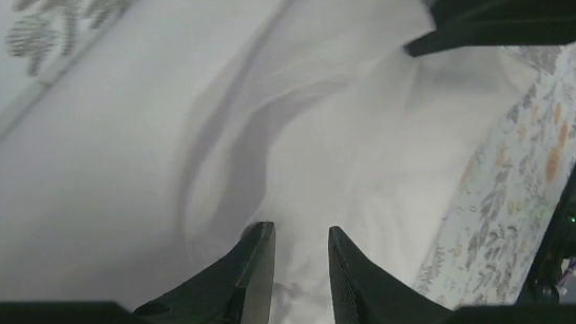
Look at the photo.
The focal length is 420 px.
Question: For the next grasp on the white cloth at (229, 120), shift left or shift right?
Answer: left

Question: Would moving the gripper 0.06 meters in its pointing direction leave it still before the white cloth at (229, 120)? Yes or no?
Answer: no

